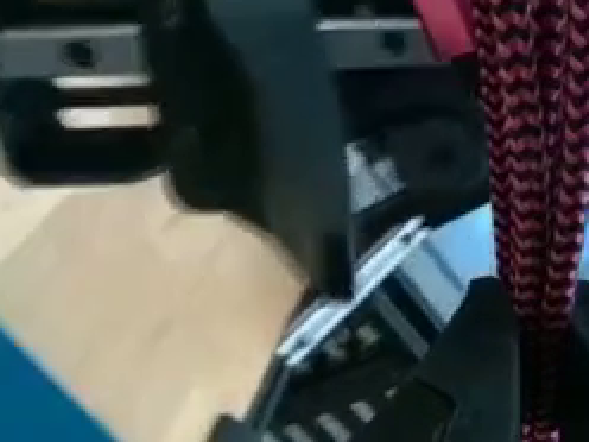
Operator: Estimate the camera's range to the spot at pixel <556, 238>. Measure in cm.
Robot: 8.7 cm
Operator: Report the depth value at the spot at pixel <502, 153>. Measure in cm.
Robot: 8.8 cm
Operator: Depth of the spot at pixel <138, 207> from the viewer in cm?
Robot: 56.4 cm
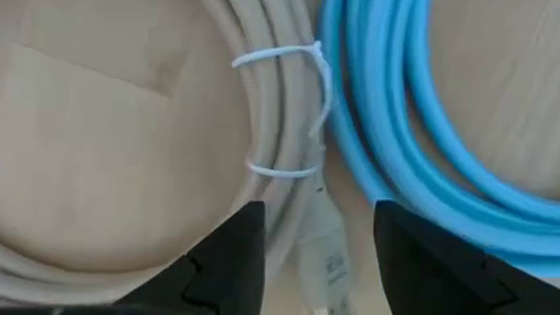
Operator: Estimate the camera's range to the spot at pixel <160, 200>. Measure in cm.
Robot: 13.8 cm
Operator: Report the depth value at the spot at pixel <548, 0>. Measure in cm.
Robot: 12.6 cm
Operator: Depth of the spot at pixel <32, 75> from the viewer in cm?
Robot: 12.6 cm
